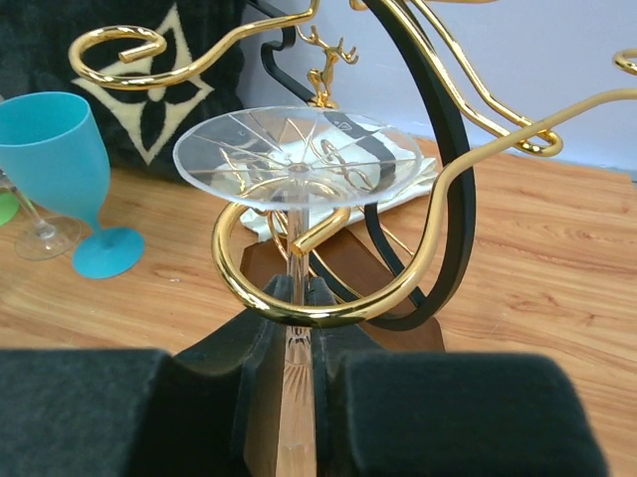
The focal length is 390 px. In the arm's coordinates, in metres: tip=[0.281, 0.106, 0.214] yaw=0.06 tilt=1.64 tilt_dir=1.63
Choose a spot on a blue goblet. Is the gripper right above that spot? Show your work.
Blue goblet: at (54, 158)
Where the gripper would land: (298, 286)
Error right in the picture ≈ -0.192 m
Error up in the picture ≈ 0.157 m
Picture right, in the arm's axes = (cos(yaw), sin(yaw)) = (cos(0.06), sin(0.06)) = (0.998, 0.060)
Picture up, in the arm's axes = (-sin(yaw), cos(yaw)) = (-0.060, 0.998)
Move = error right × picture right + error up × picture up = -0.192 × (0.998, 0.060) + 0.157 × (-0.060, 0.998) = (-0.201, 0.145) m
Goal = tip + move = (0.281, 0.106) + (-0.201, 0.145) = (0.080, 0.251) m
Distance to move = √((-0.201)² + 0.145²) = 0.248 m
Lined up (within 0.02 m)? 0.248 ≥ 0.02, so no
